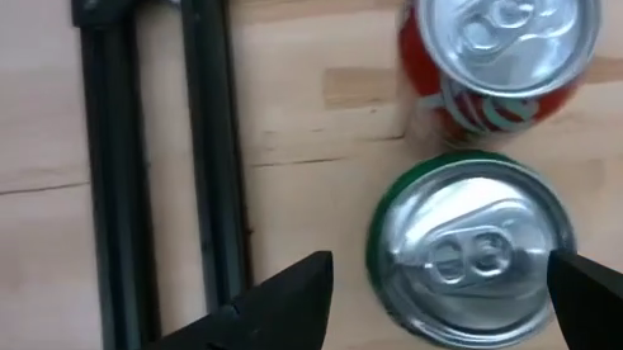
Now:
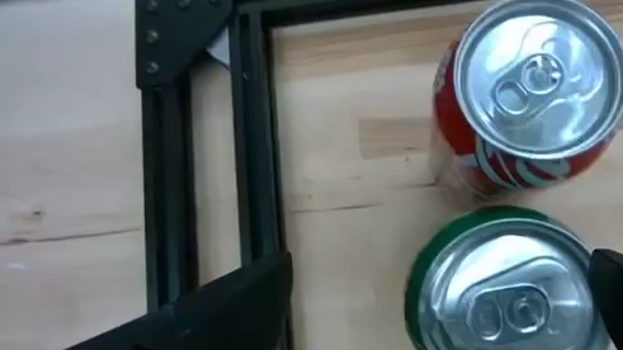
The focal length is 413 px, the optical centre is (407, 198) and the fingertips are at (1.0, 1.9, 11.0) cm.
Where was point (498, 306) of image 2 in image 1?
[461, 249]
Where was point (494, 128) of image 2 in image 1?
[460, 65]
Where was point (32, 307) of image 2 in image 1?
out of view
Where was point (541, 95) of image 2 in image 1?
[510, 30]
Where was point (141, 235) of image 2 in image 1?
[87, 191]
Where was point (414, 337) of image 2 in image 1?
[374, 285]
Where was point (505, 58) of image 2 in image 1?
out of view
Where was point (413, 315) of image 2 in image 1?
[373, 261]
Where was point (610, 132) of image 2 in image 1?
[583, 71]
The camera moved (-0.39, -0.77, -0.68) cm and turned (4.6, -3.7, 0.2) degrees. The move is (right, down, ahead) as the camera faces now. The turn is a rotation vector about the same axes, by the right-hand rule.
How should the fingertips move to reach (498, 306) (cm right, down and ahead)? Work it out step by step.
Same point in image 1: (461, 249)
Lens distortion: small
With the camera's turn undone = (461, 249) rotated by (-4.6, 3.7, -0.2) degrees = (490, 284)
Shift in y = 284 − 306 = -22 px
Pixels from centre = 284 − 198 = 86 px
Depth = (focal length × move down − pixels from centre × move ahead) ÷ shift = (413 × (-0.77) − 86 × (-0.68)) ÷ (-22) = (-318.01 − (-58.48)) ÷ (-22) = -259.53 ÷ (-22) = 11.8 cm
Right of the camera = (x − centre x) × depth ÷ focal length = (498 − 407) × 11.8 ÷ 413 = 2.6 cm
Down from the camera = (y − centre y) × depth ÷ focal length = (306 − 198) × 11.8 ÷ 413 = 3.1 cm
From the fingertips = (right, down, depth) − fingertips = (2.6, 3.1, 11.8) − (1.0, 1.9, 11.0) = (1.6, 1.2, 0.8) cm
Would the fingertips close on that exact spot? maybe
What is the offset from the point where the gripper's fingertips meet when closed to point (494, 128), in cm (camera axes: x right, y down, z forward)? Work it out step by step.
Same point in image 1: (460, 65)
Lens distortion: small
With the camera's turn undone = (460, 65) rotated by (-4.6, 3.7, -0.2) degrees = (485, 99)
Shift in y = 99 − 128 = -29 px
Pixels from centre = 99 − 198 = -99 px
Depth = (focal length × move down − pixels from centre × move ahead) ÷ shift = (413 × (-0.77) − (-99) × (-0.68)) ÷ (-29) = (-318.01 − 67.32) ÷ (-29) = -385.33 ÷ (-29) = 13.3 cm
Right of the camera = (x − centre x) × depth ÷ focal length = (494 − 407) × 13.3 ÷ 413 = 2.8 cm
Down from the camera = (y − centre y) × depth ÷ focal length = (128 − 198) × 13.3 ÷ 413 = -2.3 cm
From the fingertips = (right, down, depth) − fingertips = (2.8, -2.3, 13.3) − (1.0, 1.9, 11.0) = (1.8, -4.2, 2.3) cm
Would the fingertips close on that exact spot? no
